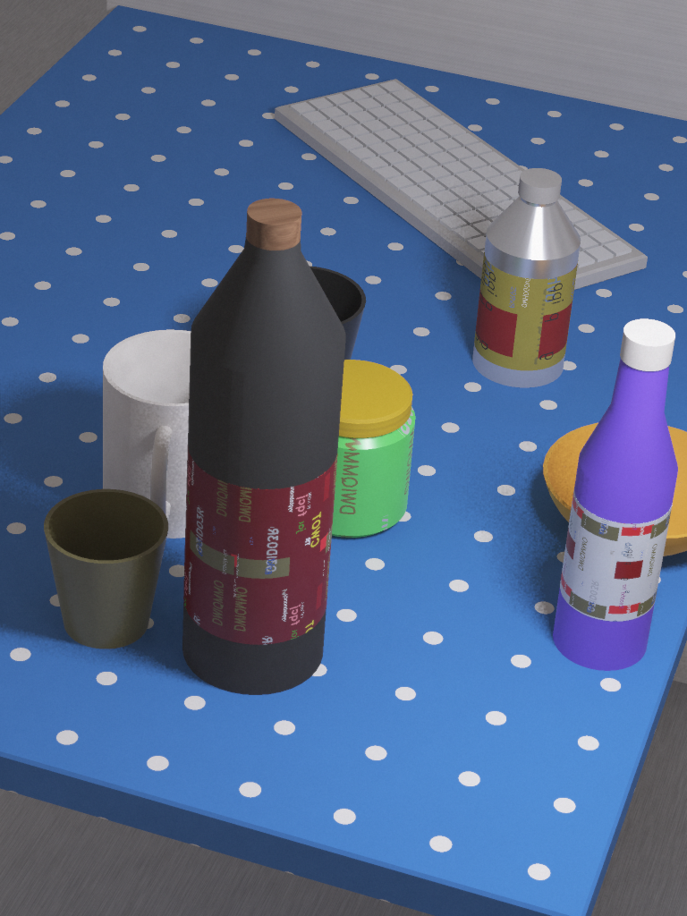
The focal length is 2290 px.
Input: is the camera less than 3 m away from the keyboard located at (436, 173)
(yes/no)
Output: yes
Input: Would you say point (232, 588) lies more than 3 m from where the camera is? (yes/no)
Output: no
Input: By how much does the camera's distance to point (477, 13) exceed its distance to point (281, 640)? Answer in a sentence.
Output: Point (477, 13) sits deeper in the scene than point (281, 640), by 0.71 m.
Input: So is the cup located at (106, 588) further from the camera than 0.8 m, would you say? (yes/no)
Output: yes
